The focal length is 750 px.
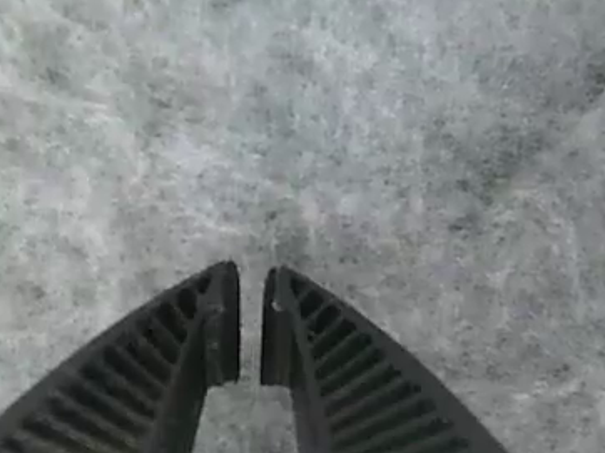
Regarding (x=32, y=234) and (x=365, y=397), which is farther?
(x=32, y=234)

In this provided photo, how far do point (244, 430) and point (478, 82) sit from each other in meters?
0.07

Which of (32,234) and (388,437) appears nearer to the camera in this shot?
(388,437)

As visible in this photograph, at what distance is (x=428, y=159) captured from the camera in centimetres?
13.3

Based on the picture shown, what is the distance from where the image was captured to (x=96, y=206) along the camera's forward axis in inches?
4.95

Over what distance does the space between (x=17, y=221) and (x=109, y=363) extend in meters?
0.04

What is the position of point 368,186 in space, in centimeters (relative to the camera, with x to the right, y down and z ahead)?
(1.2, -0.7, 13.2)

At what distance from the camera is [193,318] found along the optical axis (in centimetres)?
12.2

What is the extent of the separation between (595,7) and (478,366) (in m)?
0.07

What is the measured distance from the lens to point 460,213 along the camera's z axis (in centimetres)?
13.4

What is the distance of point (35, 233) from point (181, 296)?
28 millimetres

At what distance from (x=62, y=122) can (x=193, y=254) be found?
0.102ft

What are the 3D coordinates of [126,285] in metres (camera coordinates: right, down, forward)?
(-0.030, 0.010, 0.128)

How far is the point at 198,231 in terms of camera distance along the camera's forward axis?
128mm

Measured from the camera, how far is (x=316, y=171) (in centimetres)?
13.0

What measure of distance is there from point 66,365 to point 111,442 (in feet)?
0.05

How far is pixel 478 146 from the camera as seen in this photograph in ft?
0.44

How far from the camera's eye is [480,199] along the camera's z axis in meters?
0.13

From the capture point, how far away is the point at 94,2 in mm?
123

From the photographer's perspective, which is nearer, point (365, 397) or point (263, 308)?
point (365, 397)

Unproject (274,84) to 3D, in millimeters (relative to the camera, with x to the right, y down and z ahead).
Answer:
(-5, -24, 128)
